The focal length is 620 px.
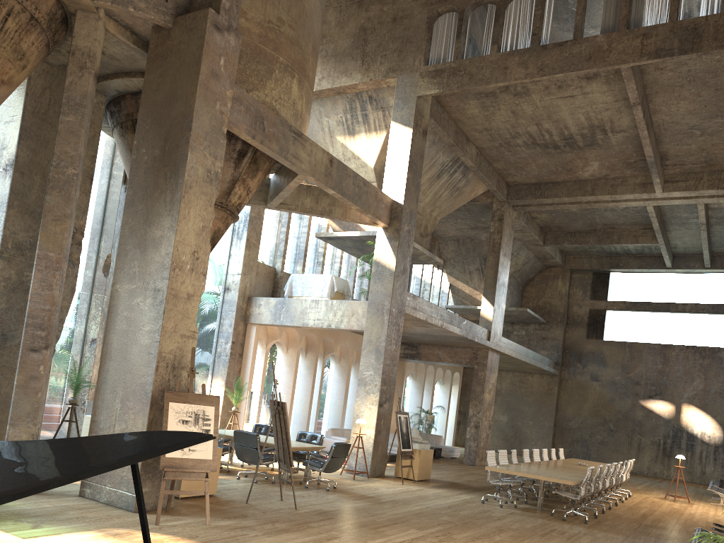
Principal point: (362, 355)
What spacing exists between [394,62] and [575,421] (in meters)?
18.6

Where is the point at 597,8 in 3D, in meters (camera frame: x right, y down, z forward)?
(6.74, -9.94, 17.81)

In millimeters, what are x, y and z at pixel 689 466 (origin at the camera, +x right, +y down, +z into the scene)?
(13348, 4521, 25364)

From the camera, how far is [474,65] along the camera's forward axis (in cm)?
1369

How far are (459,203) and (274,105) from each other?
1077 centimetres

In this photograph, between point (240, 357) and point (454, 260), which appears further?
point (454, 260)

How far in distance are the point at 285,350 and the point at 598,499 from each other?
31.0ft

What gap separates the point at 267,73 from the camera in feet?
34.5

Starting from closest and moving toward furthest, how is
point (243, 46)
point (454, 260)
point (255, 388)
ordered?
1. point (243, 46)
2. point (454, 260)
3. point (255, 388)

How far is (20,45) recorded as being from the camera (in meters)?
7.88

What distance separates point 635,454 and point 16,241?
80.7 ft

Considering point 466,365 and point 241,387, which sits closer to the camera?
point 241,387

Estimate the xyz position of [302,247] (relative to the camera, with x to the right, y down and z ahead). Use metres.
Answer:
(-1.79, -3.22, 18.58)

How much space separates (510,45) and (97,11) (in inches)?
352

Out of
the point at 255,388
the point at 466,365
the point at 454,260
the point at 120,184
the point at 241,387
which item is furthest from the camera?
the point at 255,388

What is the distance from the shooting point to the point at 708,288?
51240 millimetres

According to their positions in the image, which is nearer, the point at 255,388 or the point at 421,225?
the point at 421,225

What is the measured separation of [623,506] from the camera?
14.5 metres

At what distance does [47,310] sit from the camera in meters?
7.98

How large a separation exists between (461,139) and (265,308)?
7.11m

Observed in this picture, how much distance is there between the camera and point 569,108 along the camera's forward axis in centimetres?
1514

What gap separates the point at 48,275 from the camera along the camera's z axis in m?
7.99

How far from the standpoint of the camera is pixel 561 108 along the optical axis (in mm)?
15192
